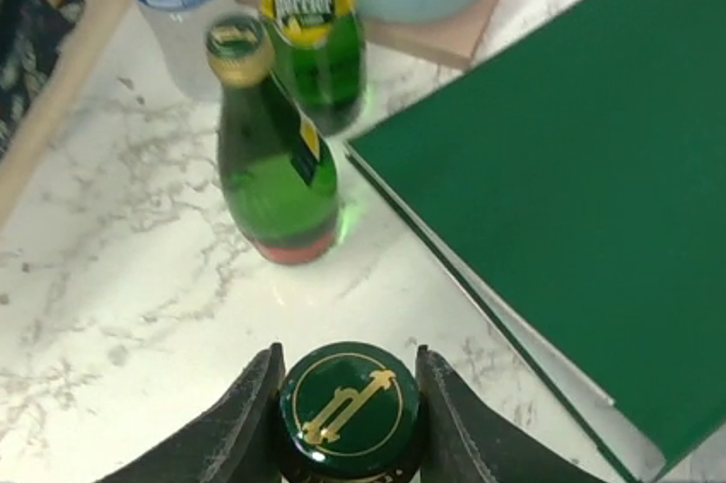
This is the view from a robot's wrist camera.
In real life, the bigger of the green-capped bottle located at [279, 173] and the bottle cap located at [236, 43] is the green-capped bottle.
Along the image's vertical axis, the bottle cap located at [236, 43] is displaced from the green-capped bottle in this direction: up.
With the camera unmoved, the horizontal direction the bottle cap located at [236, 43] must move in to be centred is right.
